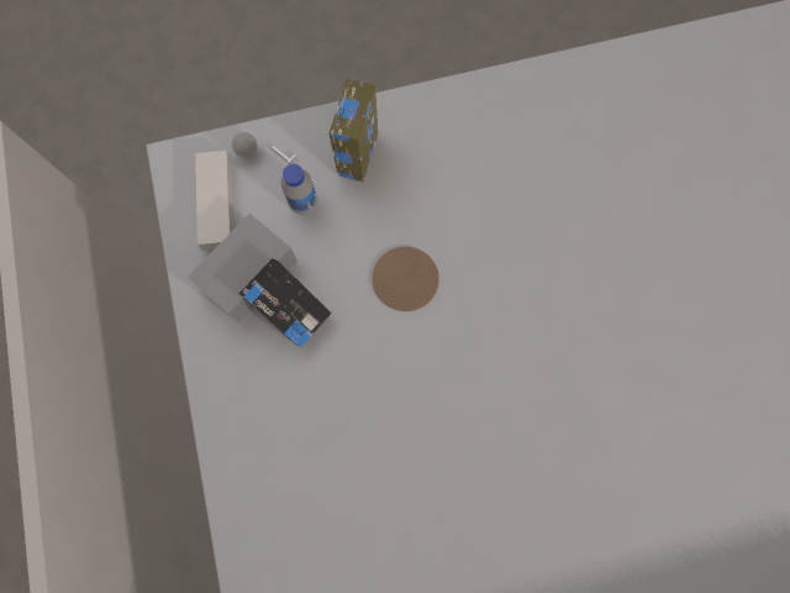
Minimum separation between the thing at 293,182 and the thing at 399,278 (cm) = 13.2
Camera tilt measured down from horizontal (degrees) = 75
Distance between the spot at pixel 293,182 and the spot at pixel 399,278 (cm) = 21.2
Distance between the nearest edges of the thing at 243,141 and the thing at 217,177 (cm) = 0.9
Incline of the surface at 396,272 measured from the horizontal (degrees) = 0
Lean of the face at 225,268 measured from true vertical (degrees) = 90
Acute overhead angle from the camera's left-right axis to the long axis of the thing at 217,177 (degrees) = 84
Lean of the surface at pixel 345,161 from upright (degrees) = 0
